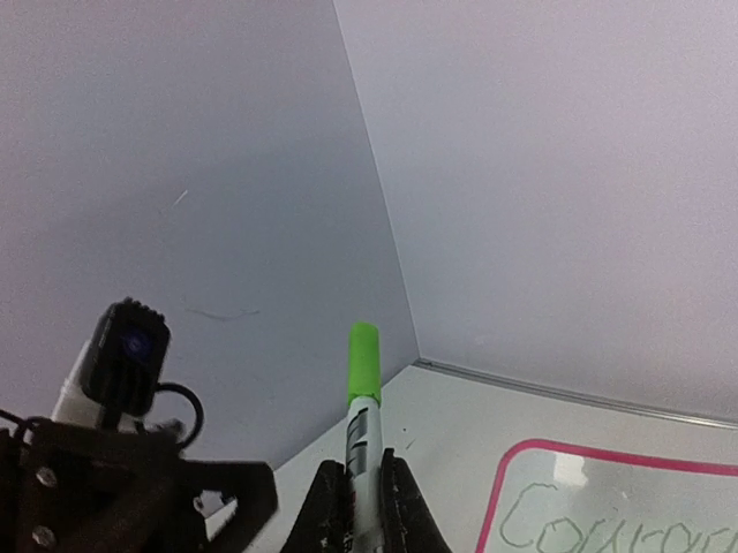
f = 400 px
From where the camera stands, is the surface at (438, 432) or the white marker closer?
The white marker
